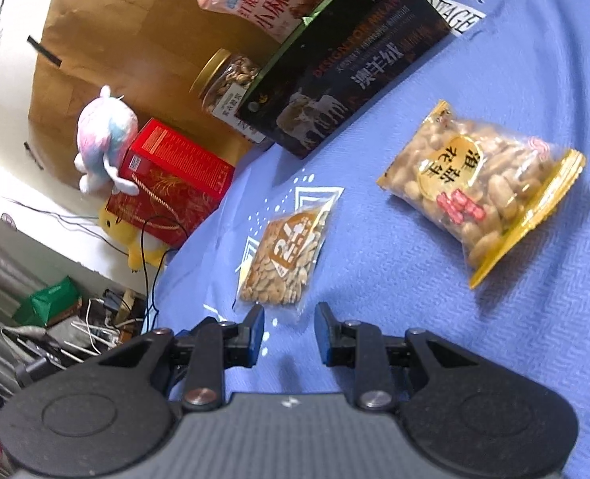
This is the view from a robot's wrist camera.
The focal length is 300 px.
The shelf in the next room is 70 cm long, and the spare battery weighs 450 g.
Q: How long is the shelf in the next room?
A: The shelf in the next room is 70 cm long.
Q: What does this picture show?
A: It shows a black gripper above a blue-covered table with snack packets, boxes, a jar and plush toys on or around it.
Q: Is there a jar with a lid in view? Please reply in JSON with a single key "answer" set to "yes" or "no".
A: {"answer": "yes"}
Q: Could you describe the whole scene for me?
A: A black gripper reaches over a table covered with a blue cloth, where two clear snack packets are lying. Farther back are a dark box, a jar with a gold-coloured lid, a red box and a fluffy pastel plush toy, with brown paper behind them. Cables and other clutter can be seen off to the left.
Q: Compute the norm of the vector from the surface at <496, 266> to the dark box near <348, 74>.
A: 197 mm.
